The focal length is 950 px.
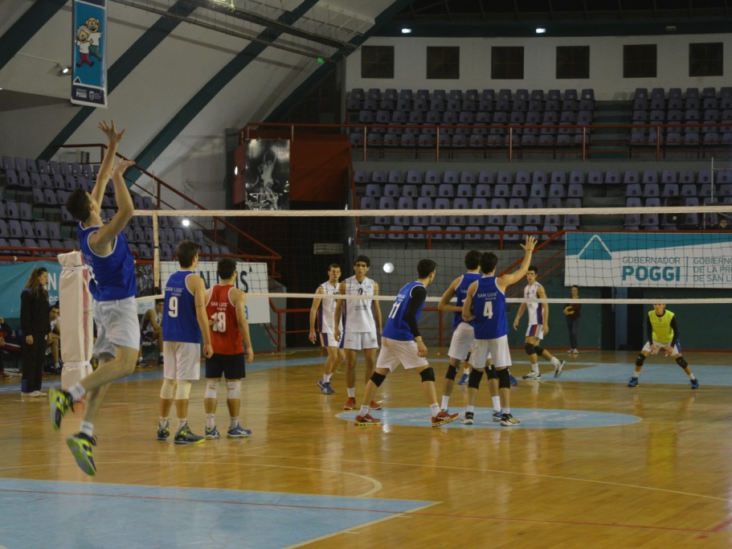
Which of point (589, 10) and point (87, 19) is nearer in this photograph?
point (87, 19)

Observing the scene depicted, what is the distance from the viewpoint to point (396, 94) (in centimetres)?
3121

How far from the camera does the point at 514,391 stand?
14732mm

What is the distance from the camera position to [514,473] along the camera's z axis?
7.96m

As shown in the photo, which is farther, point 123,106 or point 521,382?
point 123,106

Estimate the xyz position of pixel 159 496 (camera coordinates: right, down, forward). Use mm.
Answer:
(-1534, 1647, 7102)

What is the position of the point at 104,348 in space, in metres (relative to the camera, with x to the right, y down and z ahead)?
(-1.91, 0.54, 6.99)

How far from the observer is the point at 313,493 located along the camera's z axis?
7.19 metres

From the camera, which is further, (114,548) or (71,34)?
(71,34)

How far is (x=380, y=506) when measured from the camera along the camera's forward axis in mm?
6695

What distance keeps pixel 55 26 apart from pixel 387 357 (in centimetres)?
1460

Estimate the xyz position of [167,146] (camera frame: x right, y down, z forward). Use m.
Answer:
(-5.92, -3.81, 28.53)

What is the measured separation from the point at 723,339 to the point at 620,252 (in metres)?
3.64

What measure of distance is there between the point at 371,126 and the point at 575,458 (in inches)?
806

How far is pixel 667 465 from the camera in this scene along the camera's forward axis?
8315 mm

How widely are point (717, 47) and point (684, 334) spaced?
11868 mm

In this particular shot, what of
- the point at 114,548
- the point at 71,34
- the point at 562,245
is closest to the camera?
the point at 114,548

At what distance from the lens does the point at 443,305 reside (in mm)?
11017

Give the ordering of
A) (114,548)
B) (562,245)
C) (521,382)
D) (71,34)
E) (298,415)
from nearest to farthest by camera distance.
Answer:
(114,548)
(298,415)
(521,382)
(71,34)
(562,245)

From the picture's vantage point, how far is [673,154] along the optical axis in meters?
29.0

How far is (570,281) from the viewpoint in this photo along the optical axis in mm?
23960

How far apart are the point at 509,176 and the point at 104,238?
71.5ft

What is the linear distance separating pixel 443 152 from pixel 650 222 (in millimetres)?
6951
